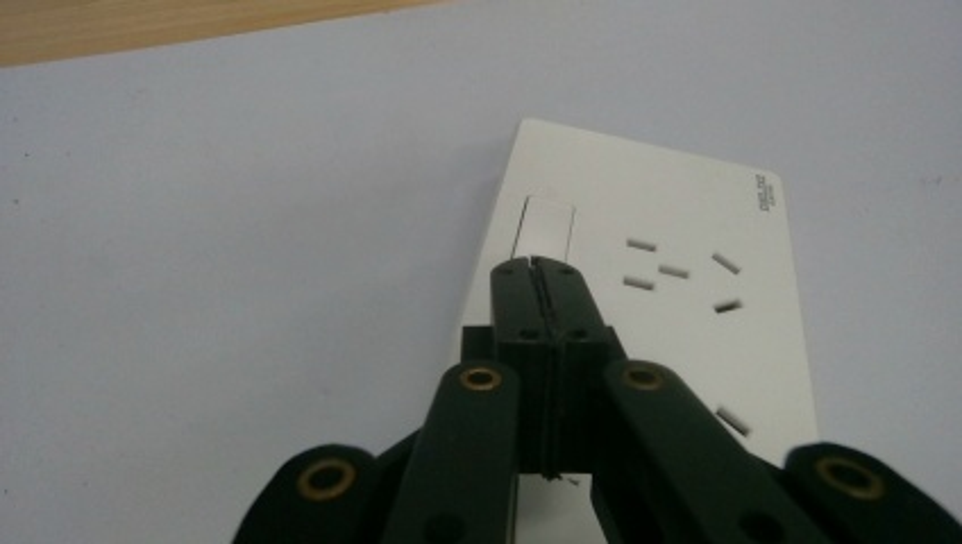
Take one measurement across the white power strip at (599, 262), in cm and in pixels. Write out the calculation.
Actual size ≈ 8.4 cm
Endpoints: (488, 227), (799, 327)
Apparent size = √((799 - 488)² + (327 - 227)²) = 327 px
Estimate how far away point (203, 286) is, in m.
0.15
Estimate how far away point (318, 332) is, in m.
0.14
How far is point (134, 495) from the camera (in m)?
0.12
